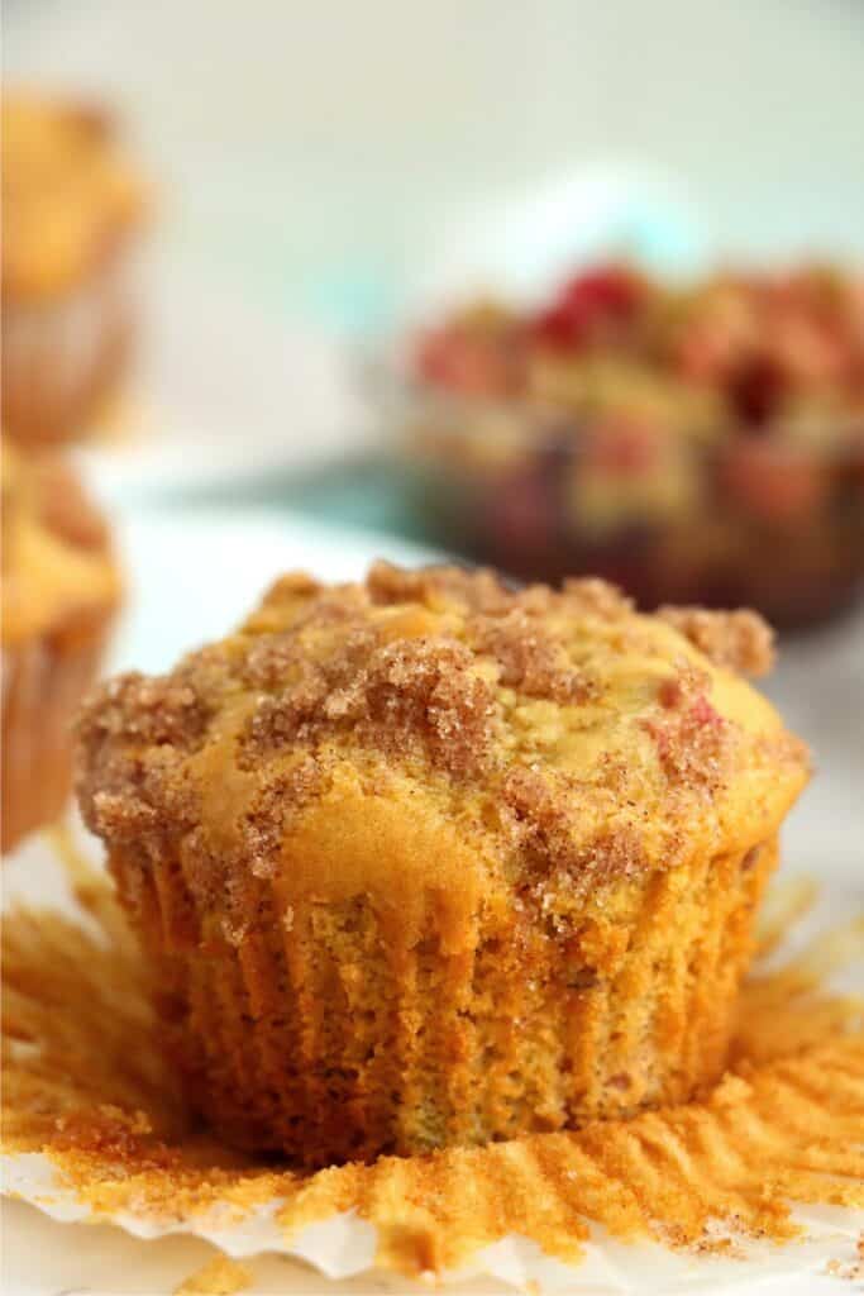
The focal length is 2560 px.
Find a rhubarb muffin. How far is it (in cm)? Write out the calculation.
Pixel: (445, 854)
Edge pixels: (119, 891), (788, 808)
Span in the image = √((788 − 119)² + (891 − 808)²) = 674 px
Real span ≈ 7.0 cm
Distance = focal length × real span ÷ span in the image = 2560 × 7.0 ÷ 674 = 26.6 cm
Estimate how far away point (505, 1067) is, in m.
0.27
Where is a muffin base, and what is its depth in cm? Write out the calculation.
Pixel: (448, 1020)
Edge pixels: (173, 1030), (739, 984)
Span in the image = √((739 − 173)² + (1030 − 984)²) = 568 px
Real span ≈ 5.9 cm
Distance = focal length × real span ÷ span in the image = 2560 × 5.9 ÷ 568 = 26.6 cm
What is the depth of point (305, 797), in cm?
25.7
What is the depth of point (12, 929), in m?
0.30
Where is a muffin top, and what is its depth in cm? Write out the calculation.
Pixel: (442, 744)
Edge pixels: (79, 760), (795, 739)
Span in the image = √((795 − 79)² + (760 − 739)²) = 716 px
Real span ≈ 7.4 cm
Distance = focal length × real span ÷ span in the image = 2560 × 7.4 ÷ 716 = 26.5 cm
